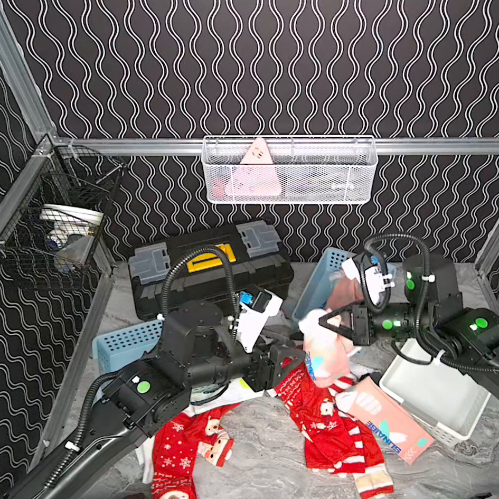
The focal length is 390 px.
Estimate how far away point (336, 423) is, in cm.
88.1
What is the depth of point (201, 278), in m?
0.97
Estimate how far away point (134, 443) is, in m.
0.46
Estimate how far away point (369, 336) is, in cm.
61.4
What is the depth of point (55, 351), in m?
0.98
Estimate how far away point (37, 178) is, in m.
0.85
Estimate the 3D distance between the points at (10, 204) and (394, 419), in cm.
91.5
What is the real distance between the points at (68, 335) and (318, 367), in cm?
71.3
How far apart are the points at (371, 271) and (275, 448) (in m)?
0.48
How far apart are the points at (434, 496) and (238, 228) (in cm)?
78.0
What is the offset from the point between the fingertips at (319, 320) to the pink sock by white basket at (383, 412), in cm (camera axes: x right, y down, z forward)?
16.1, 20.7, 17.4
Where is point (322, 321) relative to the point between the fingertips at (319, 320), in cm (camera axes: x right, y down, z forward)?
0.5, 0.1, -0.9
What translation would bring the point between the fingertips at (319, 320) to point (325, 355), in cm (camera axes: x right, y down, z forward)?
1.5, 6.5, 2.8
